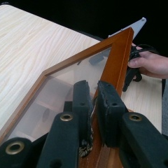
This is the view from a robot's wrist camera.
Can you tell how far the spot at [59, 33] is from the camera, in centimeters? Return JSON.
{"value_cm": 50.6}

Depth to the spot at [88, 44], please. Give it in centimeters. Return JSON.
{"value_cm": 50.6}

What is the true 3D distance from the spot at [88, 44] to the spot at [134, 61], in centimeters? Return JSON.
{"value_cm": 20.7}

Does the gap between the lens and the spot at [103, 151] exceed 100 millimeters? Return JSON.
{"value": false}

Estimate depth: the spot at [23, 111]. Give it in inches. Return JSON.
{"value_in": 10.9}

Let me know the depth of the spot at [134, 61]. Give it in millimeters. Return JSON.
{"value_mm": 342}

